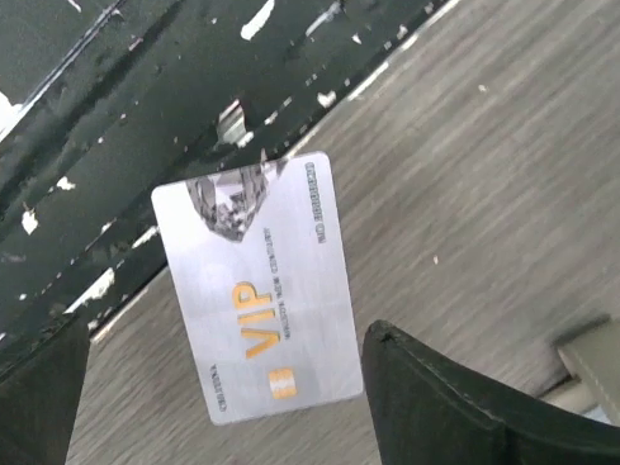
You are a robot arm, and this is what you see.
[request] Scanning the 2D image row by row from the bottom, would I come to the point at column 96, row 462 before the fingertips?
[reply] Yes.
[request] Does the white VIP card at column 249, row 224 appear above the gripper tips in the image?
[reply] Yes.
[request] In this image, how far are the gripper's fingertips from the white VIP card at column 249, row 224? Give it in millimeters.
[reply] Distance is 36 millimeters.
